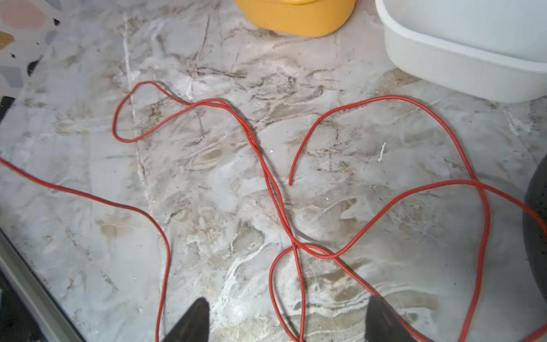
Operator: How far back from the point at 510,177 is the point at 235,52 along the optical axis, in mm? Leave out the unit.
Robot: 134
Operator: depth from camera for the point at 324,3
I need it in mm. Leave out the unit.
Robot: 231
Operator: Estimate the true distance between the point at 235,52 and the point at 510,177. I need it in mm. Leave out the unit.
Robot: 306
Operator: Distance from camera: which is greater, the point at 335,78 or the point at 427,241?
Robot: point at 335,78
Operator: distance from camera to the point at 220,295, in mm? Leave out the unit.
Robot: 254
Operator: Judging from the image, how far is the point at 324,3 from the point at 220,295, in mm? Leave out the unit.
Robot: 277
